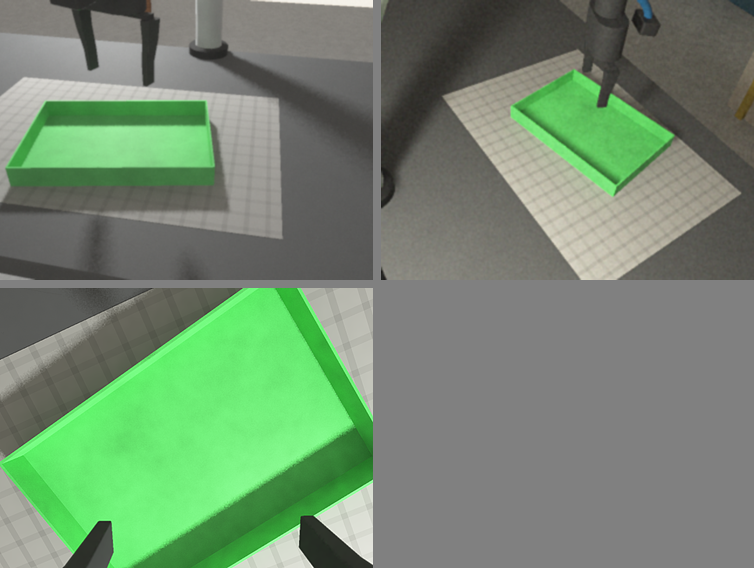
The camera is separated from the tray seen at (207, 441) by twenty-three centimetres.
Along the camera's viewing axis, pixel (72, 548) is twenty-one centimetres out.
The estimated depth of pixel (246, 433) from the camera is twenty-two centimetres.
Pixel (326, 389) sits twenty-two centimetres from the camera.
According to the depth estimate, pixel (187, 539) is twenty-four centimetres from the camera.
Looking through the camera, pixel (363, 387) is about twenty-two centimetres away.
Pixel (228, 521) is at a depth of twenty-four centimetres.
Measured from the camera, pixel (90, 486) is twenty-three centimetres away.
